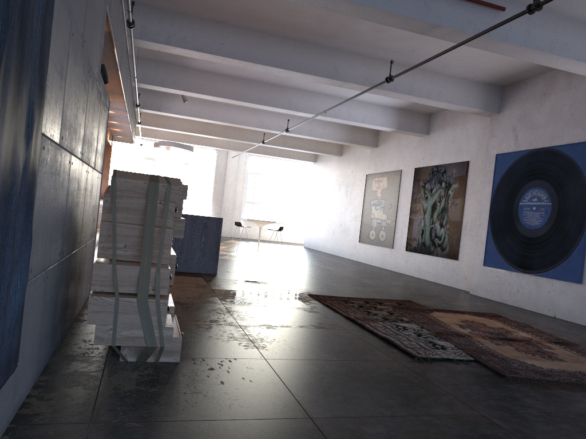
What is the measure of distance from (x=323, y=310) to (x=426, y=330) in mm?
1301

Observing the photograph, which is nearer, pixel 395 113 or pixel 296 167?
pixel 395 113

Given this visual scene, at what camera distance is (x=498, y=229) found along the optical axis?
924cm

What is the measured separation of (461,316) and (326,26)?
460 cm

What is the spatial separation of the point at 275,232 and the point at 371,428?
20.6 m

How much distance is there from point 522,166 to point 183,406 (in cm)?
774

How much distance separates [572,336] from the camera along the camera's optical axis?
6217mm

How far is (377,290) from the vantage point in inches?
347

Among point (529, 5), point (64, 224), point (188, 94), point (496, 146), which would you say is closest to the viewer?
point (64, 224)

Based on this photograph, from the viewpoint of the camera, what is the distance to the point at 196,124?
16.2 meters

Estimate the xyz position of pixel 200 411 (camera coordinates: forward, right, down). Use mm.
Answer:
(2669, -602, 956)

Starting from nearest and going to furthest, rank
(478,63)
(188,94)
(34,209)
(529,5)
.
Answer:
(34,209) → (529,5) → (478,63) → (188,94)

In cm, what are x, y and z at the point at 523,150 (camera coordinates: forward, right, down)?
(884, 364, -141)

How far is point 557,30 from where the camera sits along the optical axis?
6342 millimetres

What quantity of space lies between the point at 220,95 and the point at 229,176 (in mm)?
11496

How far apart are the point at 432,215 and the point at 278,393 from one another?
9345 millimetres

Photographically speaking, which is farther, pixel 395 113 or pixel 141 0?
pixel 395 113

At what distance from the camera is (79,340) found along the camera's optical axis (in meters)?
3.75

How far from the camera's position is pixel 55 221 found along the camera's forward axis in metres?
2.93

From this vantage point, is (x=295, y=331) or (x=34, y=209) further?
(x=295, y=331)

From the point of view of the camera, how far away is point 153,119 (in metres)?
15.8

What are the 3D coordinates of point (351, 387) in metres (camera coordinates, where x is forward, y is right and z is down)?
(3.35, 0.25, 1.04)

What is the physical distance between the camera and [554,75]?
8314 mm
